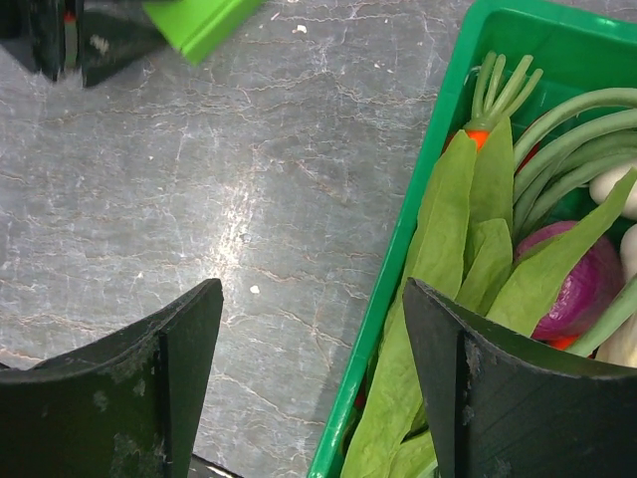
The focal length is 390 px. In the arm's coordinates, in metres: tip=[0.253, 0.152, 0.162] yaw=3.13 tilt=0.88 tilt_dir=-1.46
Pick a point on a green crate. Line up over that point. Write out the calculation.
Green crate: at (584, 50)
Spot straight below the gripper: (341, 261)
Error right in the picture ~ 0.147 m
Error up in the picture ~ 0.126 m
Picture right, in the arm's axes = (cos(yaw), sin(yaw)) = (cos(3.13), sin(3.13)) = (-1.000, 0.012)
Picture up, in the arm's axes = (-sin(yaw), cos(yaw)) = (-0.012, -1.000)
Move = error right * picture right + error up * picture up = 0.147 * (-1.000, 0.012) + 0.126 * (-0.012, -1.000) = (-0.149, -0.124) m
Target = tip + move = (0.253, 0.152) + (-0.149, -0.124) = (0.104, 0.028) m
Length of the move = sqrt((-0.149)**2 + (-0.124)**2) = 0.194 m
Already lined up (within 0.02 m)? 0.194 >= 0.02, so no
